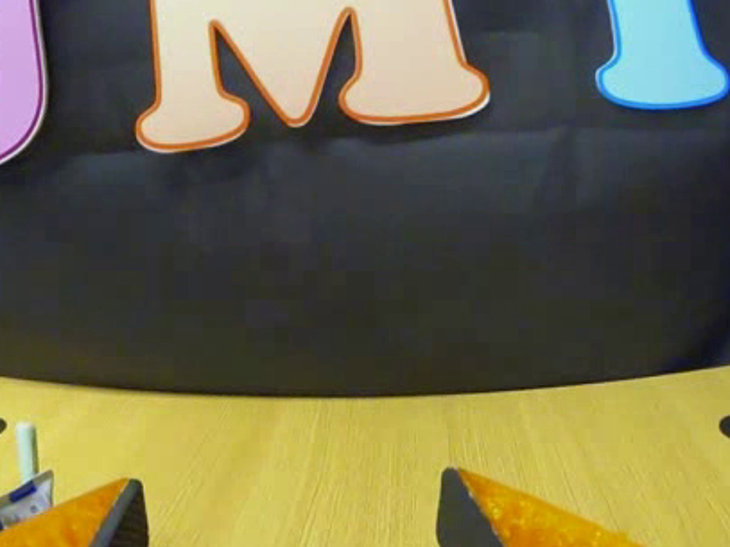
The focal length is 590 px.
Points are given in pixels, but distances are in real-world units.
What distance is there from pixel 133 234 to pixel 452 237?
0.346 meters

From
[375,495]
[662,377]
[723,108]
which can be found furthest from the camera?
[662,377]

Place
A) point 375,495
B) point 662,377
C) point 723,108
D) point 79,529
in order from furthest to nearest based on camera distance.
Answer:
1. point 662,377
2. point 723,108
3. point 375,495
4. point 79,529

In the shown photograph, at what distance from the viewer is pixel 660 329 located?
0.641m

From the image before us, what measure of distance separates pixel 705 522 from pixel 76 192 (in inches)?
28.73

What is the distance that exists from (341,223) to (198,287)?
0.181 meters

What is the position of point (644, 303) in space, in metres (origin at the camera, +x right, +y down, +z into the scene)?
(0.335, 0.045, 0.629)

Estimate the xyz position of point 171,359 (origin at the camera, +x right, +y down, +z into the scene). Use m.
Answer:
(-0.230, 0.120, 0.657)

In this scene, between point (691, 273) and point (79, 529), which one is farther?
point (691, 273)

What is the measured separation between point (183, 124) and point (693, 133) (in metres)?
0.564

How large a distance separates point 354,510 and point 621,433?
0.979 ft

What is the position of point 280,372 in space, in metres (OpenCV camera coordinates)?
(-0.097, 0.132, 0.663)

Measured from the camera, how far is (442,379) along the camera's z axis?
663mm

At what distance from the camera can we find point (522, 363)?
0.656m

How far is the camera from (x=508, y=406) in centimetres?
63.4

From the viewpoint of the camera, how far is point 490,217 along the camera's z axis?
0.598m

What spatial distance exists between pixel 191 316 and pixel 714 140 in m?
0.653

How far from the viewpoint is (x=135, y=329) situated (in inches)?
25.18

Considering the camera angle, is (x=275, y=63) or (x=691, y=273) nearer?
(x=275, y=63)

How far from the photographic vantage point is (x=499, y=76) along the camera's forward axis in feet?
1.816

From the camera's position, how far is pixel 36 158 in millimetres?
542

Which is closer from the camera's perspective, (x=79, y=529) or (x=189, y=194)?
(x=79, y=529)

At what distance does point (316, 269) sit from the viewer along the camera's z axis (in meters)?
0.617
